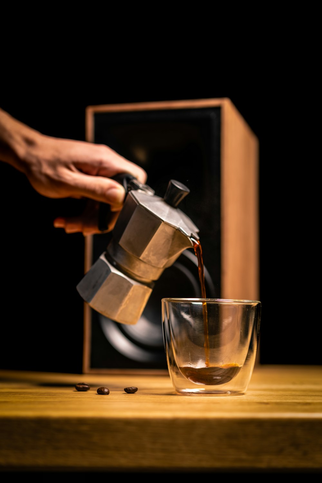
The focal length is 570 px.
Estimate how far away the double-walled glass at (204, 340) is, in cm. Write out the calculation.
Endpoints: (164, 344), (257, 344)
True span ≈ 10.2 cm
Apparent span = 257 - 164 = 93 px
Depth = focal length * true span / apparent span = 570 * 10.2 / 93 = 62.5 cm
